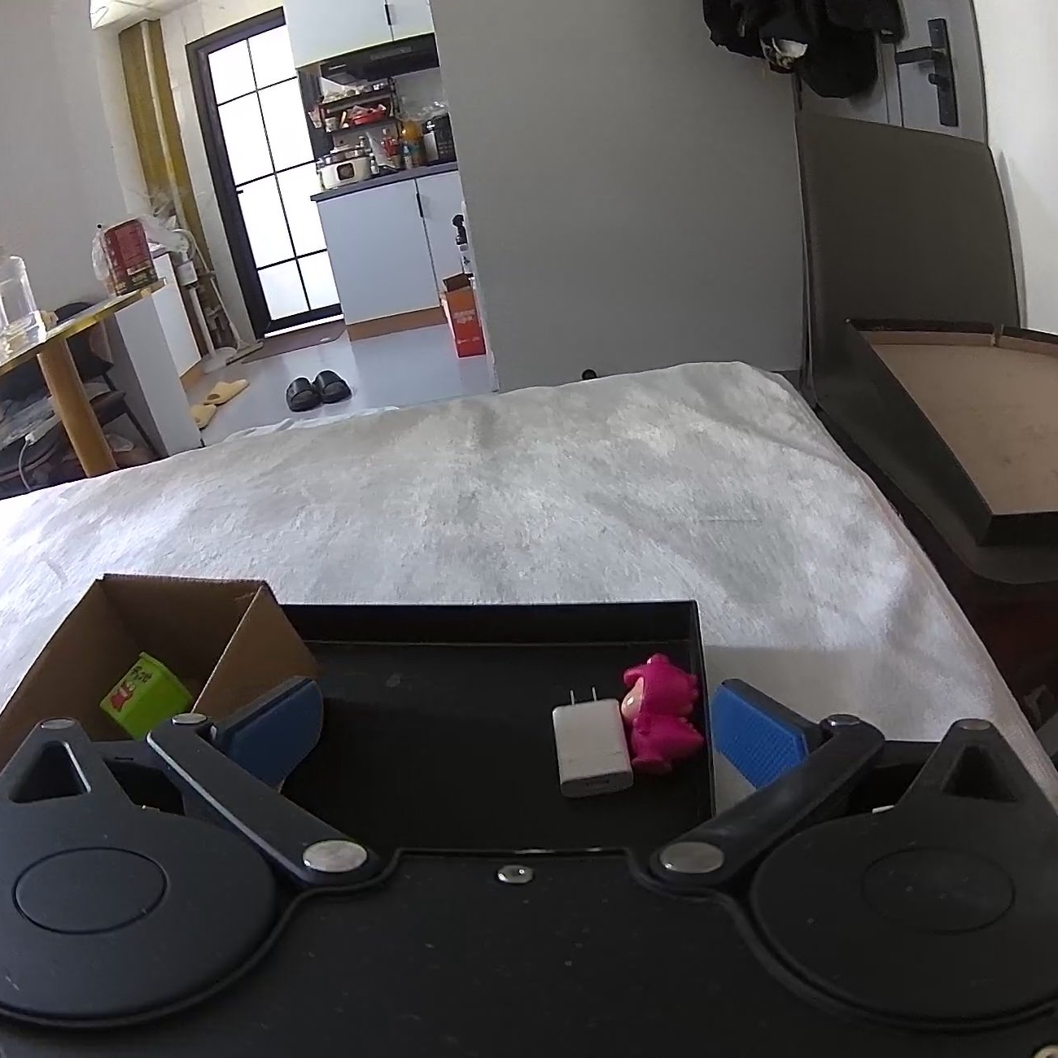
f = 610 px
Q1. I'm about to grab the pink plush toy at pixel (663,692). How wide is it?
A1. From the image, the width of the pink plush toy at pixel (663,692) is estimated at 1.4 in.

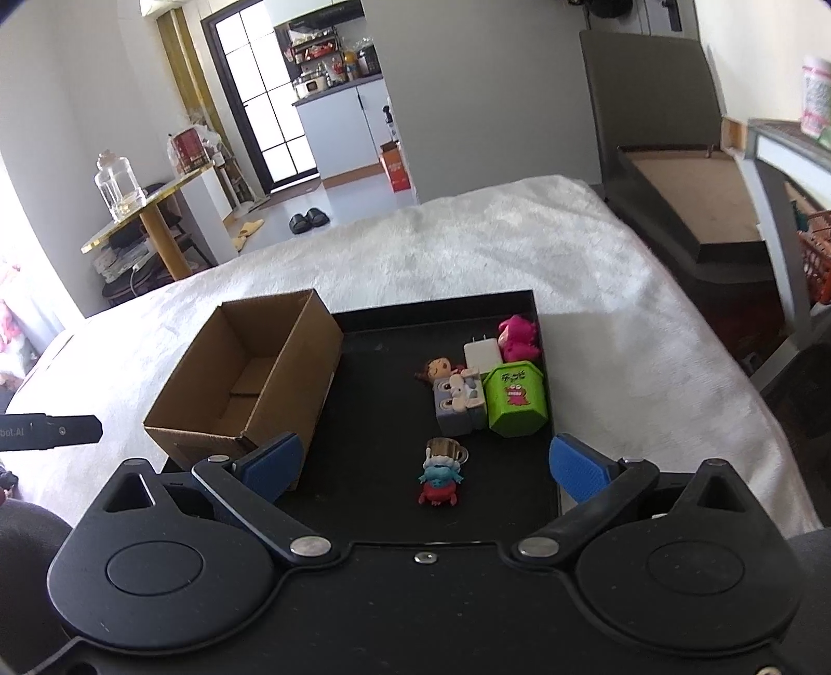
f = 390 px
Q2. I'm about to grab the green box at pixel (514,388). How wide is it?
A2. From the image, the width of the green box at pixel (514,388) is estimated at 2.0 in.

